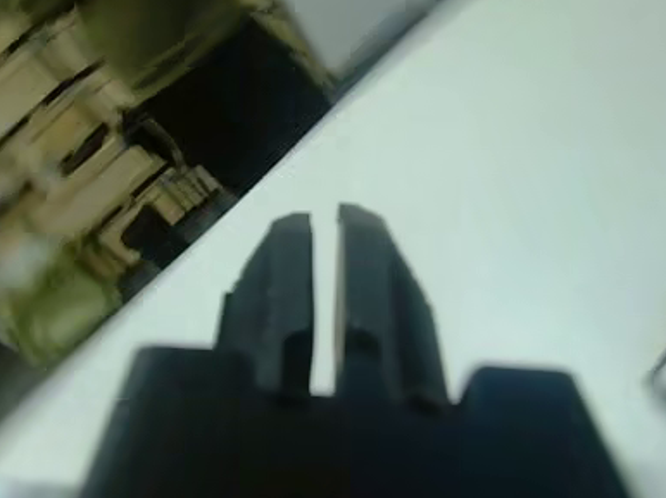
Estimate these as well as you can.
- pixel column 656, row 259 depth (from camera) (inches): 11.6
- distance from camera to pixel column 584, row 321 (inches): 11.5
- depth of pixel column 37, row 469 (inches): 20.2
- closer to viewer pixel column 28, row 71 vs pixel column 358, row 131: pixel column 358, row 131
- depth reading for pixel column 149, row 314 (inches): 23.6
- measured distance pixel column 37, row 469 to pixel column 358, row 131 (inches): 20.2
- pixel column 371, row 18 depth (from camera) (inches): 105.4
